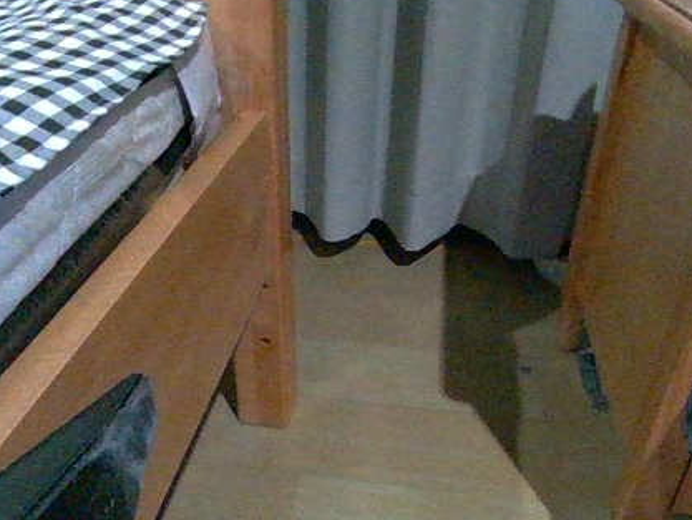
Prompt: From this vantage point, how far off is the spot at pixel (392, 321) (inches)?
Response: approximately 37.1 in

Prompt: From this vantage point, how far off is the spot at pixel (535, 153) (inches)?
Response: approximately 36.9 in

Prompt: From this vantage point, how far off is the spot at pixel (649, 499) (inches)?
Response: approximately 21.5 in

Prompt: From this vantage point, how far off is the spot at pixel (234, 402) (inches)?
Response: approximately 31.2 in

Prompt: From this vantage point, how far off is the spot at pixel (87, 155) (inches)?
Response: approximately 13.0 in

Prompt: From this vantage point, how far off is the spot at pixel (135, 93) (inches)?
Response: approximately 15.4 in

